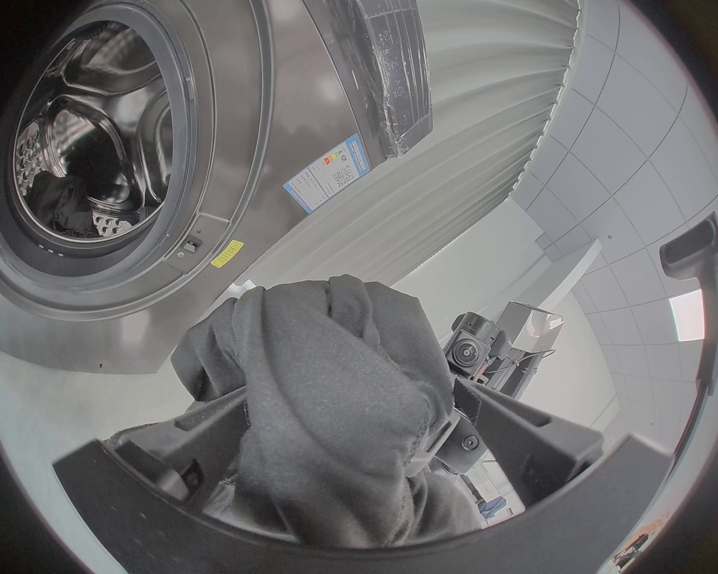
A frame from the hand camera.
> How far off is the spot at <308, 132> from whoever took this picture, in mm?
169 mm.
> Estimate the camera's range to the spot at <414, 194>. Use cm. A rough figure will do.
110 cm.
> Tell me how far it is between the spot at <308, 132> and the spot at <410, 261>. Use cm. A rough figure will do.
202 cm.
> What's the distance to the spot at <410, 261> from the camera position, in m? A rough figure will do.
2.08 m.
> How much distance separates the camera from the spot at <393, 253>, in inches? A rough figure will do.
65 in.
